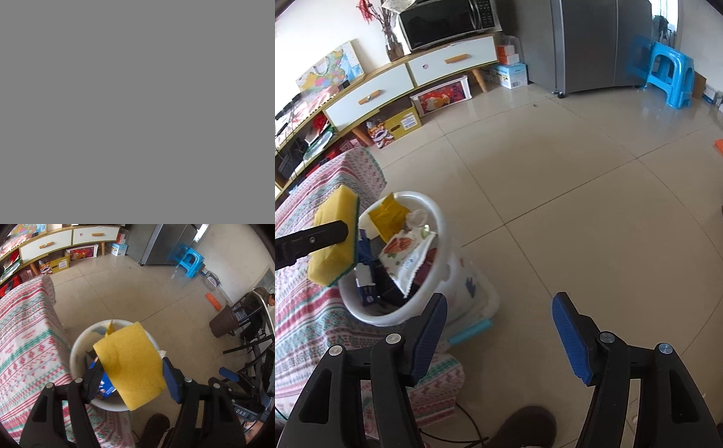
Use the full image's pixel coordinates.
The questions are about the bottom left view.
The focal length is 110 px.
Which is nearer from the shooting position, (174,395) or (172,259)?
(174,395)

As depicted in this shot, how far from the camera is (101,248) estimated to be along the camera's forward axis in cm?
86.3

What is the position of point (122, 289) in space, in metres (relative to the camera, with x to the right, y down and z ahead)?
(-0.075, -0.316, 0.729)

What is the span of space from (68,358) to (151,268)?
1217 mm

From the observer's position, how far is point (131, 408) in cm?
9.3

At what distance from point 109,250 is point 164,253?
679 millimetres

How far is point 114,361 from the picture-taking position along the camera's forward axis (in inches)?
4.01

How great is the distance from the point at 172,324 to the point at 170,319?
0.115 ft

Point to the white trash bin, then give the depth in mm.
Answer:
(75, 348), 178 mm

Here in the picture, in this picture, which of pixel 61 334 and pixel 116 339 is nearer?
pixel 116 339

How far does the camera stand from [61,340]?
22.2 centimetres

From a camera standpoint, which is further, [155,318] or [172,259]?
[172,259]

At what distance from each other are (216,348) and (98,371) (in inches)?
43.01

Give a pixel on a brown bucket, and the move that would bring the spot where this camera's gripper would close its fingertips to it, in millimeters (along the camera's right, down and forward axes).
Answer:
(223,324), offset (859, -112, 591)

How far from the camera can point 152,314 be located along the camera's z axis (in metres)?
0.693

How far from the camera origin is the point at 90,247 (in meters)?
0.730

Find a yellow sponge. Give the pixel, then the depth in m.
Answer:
(130, 365), 0.103 m

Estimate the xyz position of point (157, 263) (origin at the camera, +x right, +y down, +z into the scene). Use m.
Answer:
(0.302, -0.830, 1.066)

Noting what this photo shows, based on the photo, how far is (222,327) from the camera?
0.739m

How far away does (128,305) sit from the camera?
67.3 cm
